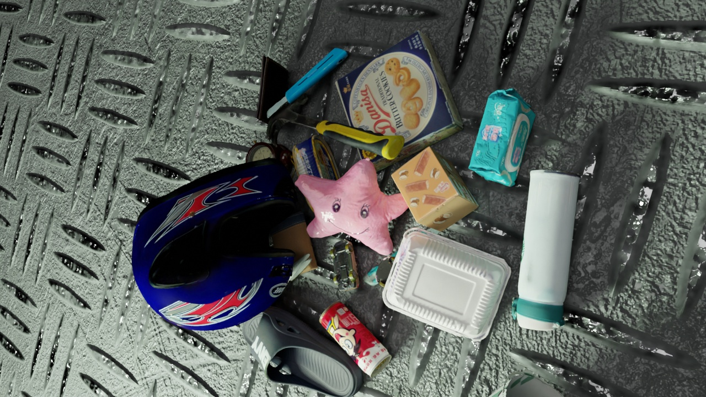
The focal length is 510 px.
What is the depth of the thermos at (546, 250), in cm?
71.8
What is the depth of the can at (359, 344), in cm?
87.2
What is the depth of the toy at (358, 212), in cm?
84.0
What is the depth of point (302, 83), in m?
0.955
